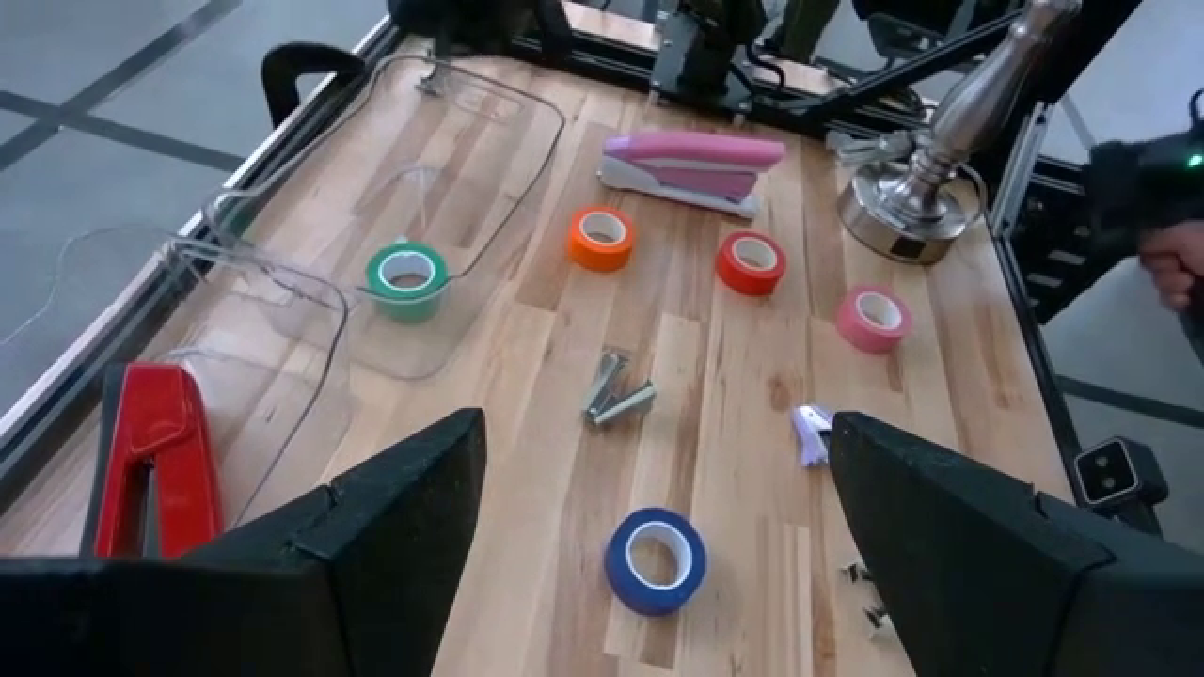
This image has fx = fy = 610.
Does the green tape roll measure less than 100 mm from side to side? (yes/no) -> yes
